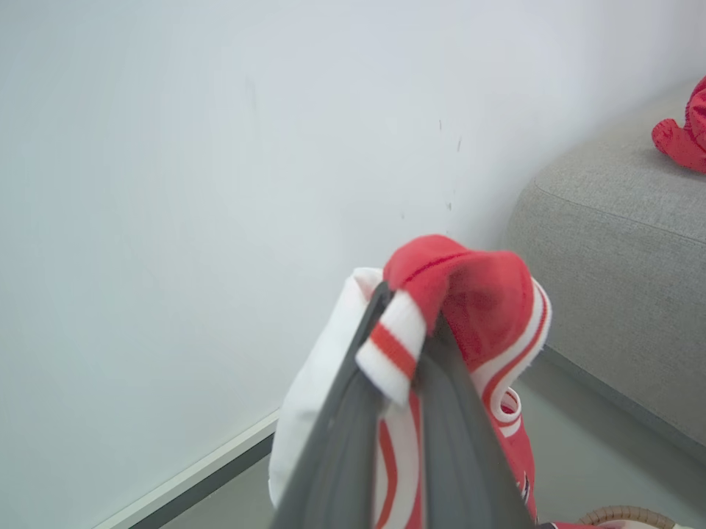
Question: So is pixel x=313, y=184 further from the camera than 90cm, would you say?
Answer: no

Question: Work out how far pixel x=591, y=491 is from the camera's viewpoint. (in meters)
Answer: 0.406m

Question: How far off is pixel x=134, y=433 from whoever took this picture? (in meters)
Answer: 0.456m

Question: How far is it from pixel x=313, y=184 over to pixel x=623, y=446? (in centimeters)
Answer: 55.5cm

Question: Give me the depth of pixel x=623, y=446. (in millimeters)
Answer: 436mm

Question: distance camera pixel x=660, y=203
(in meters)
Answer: 0.323m

